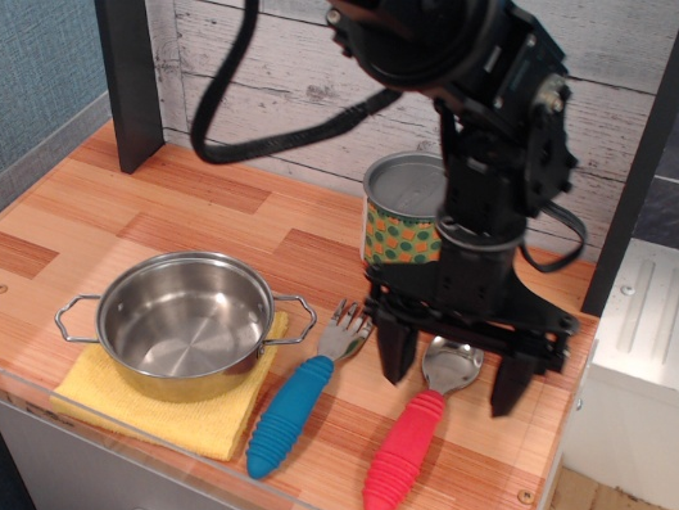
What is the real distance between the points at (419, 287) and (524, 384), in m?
0.069
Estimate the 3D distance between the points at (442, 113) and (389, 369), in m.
0.148
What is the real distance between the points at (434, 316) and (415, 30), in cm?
20.1
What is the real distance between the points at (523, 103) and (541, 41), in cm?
2.1
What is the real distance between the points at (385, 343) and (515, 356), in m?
0.066
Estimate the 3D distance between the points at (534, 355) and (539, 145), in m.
0.111
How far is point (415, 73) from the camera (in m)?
0.232
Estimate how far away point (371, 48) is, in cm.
24.1
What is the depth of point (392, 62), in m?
0.237
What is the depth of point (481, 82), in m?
0.261
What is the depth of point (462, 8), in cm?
22.4
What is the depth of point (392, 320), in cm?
39.0
